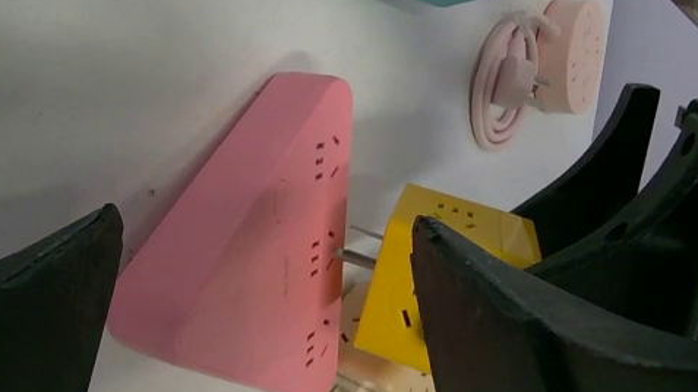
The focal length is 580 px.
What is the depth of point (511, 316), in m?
0.085
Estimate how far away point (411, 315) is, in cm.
21.8
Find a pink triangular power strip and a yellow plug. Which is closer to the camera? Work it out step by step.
Pink triangular power strip: at (229, 293), depth ≈ 18.9 cm
Yellow plug: at (388, 328), depth ≈ 22.1 cm
Compare the depths: 18.9 < 22.1
Answer: pink triangular power strip
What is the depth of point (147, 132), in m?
0.211
